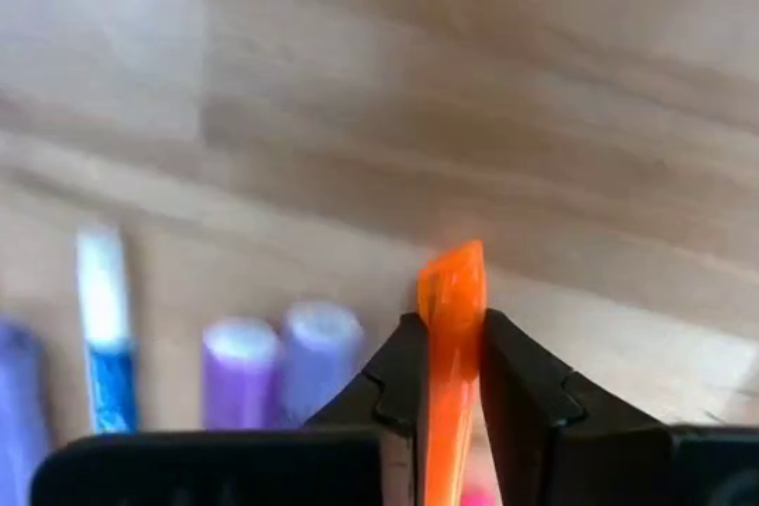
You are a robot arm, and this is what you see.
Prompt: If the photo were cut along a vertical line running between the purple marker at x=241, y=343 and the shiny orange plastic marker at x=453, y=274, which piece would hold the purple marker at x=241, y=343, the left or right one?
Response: Left

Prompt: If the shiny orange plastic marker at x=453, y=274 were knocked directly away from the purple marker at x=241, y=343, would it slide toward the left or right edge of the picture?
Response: Right

